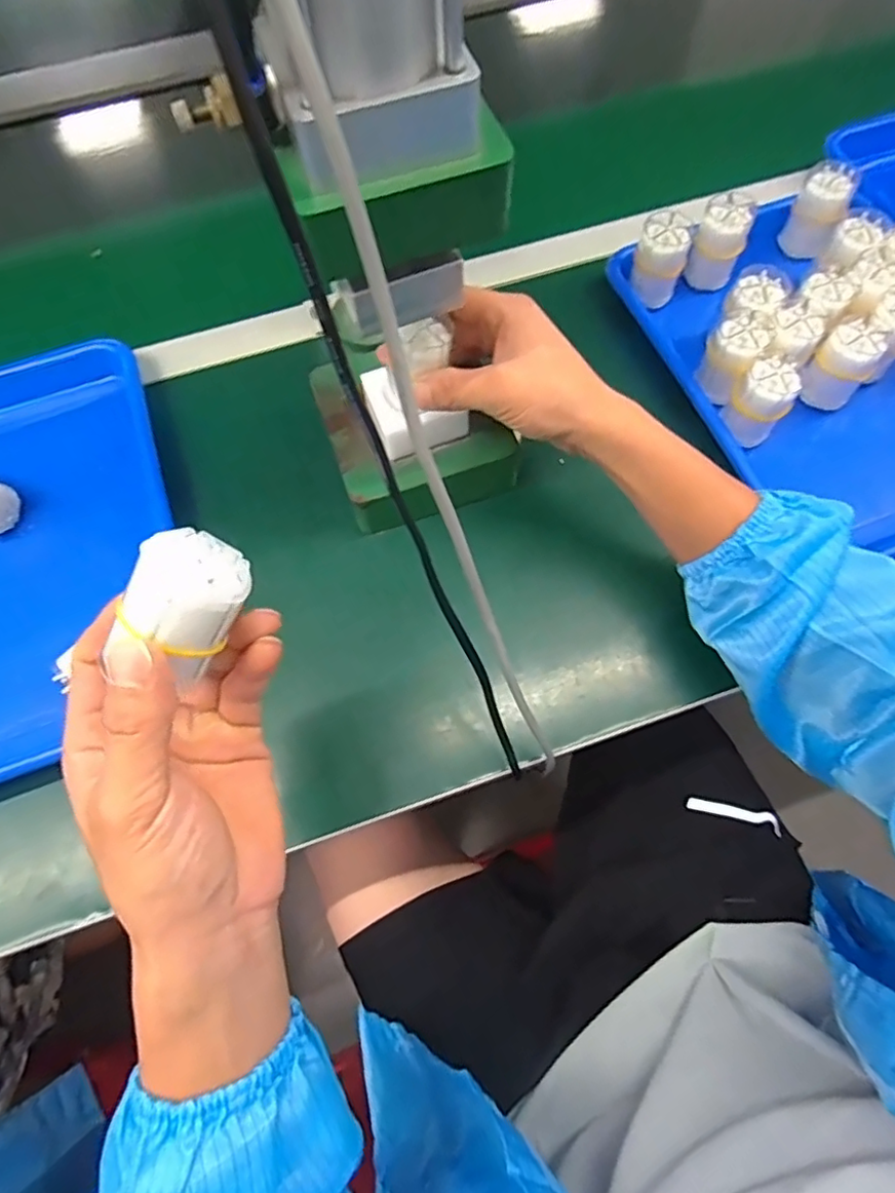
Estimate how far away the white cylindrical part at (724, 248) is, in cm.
50.1
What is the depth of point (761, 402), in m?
0.42
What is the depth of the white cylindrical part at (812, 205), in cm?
51.2
